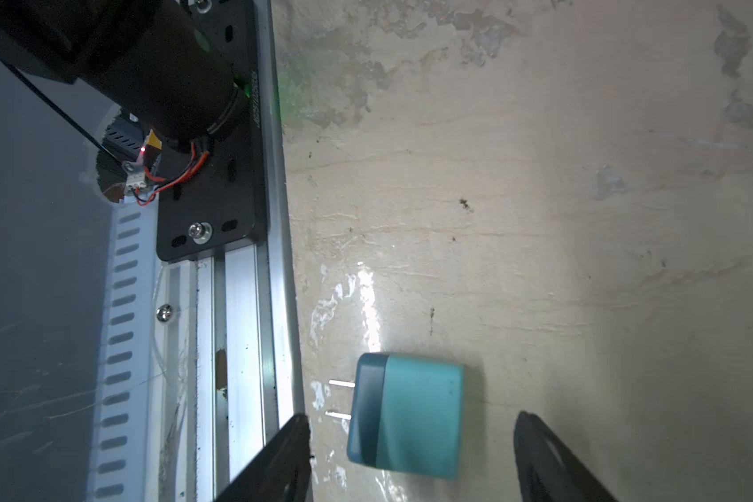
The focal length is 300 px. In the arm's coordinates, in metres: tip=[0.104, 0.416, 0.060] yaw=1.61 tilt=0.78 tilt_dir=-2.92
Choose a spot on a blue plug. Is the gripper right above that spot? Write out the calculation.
Blue plug: at (408, 414)
Spot straight below the gripper: (426, 419)
Offset right in the picture ≈ -0.007 m
Offset up in the picture ≈ 0.001 m
Picture right, in the arm's axes = (cos(yaw), sin(yaw)) = (cos(1.61), sin(1.61)) = (-0.039, 0.999)
Picture up, in the arm's axes = (-sin(yaw), cos(yaw)) = (-0.999, -0.039)
Move = offset right * picture right + offset up * picture up = -0.007 * (-0.039, 0.999) + 0.001 * (-0.999, -0.039) = (-0.001, -0.007) m
Target = tip + move = (0.104, 0.416) + (-0.001, -0.007) = (0.103, 0.409) m
Length of the move = sqrt((-0.001)^2 + (-0.007)^2) = 0.007 m
Lined up (within 0.02 m)? 0.007 < 0.02, so yes
